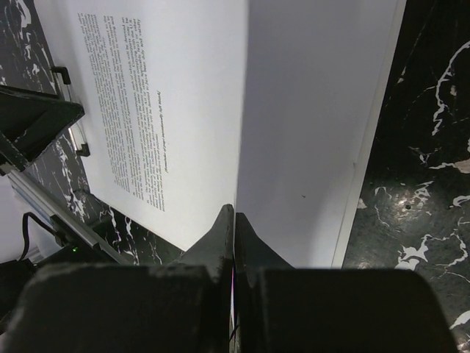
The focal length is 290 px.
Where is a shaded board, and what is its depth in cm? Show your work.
Location: (316, 147)
Endpoints: (242, 126), (365, 134)
Size in pixels = sqrt((365 - 242)**2 + (134 - 126)**2) = 123 px
Real size ~ 6.7 cm
Distance from the camera = focal length * real size / size in pixels = 290 * 6.7 / 123 = 15.8 cm
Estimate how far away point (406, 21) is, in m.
0.111
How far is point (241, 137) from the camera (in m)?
0.175
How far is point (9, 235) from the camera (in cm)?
70.9
